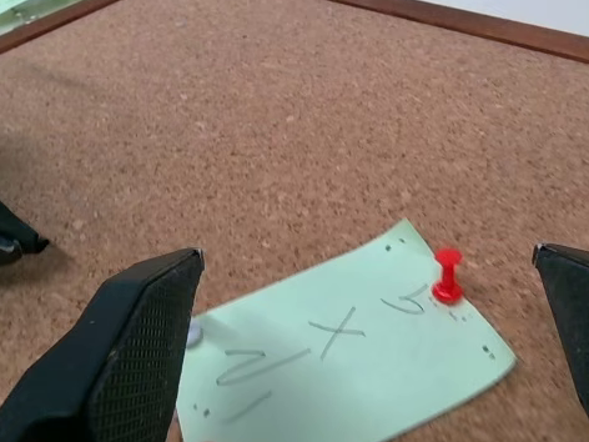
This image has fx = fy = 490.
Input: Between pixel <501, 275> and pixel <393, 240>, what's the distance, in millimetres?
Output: Around 31 millimetres.
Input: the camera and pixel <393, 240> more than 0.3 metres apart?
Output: No.
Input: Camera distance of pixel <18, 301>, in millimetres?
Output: Around 149 millimetres.
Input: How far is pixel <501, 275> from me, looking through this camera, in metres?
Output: Around 0.133 metres.
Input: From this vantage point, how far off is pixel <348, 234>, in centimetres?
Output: Around 15.1 centimetres.
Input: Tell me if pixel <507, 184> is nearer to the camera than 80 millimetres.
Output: No.
